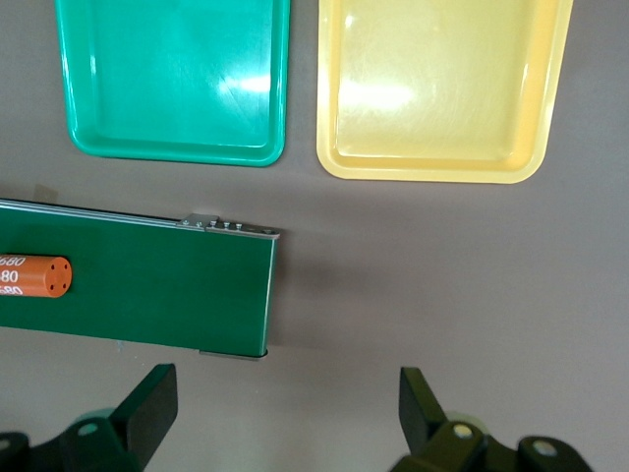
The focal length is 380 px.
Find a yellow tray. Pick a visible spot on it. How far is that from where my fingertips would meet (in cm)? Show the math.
Where the fingertips would meet: pixel (291, 376), depth ≈ 16.4 cm
Yellow tray: pixel (437, 88), depth ≈ 44.4 cm
Forward = object depth − fingertip depth = 44.4 − 16.4 = 28.0 cm
Right of the fingertips ≈ 15.3 cm
Down from the fingertips ≈ -23.4 cm
Straight-line distance = √(forward² + right² + down²) = √(28.0² + 15.3² + (-23.4)²) = 39.6 cm
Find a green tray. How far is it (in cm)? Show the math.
Position in the image: (187, 282)
Edge pixels: (126, 339), (139, 216)
Span in the image = √((139 − 126)² + (339 − 216)²) = 124 px
Actual span ≈ 15.1 cm
Distance from the camera = focal length × actual span / span in the image = 380 × 15.1 / 124 = 46.3 cm
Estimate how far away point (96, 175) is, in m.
0.477
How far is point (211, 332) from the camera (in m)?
0.455
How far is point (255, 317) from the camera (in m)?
0.452
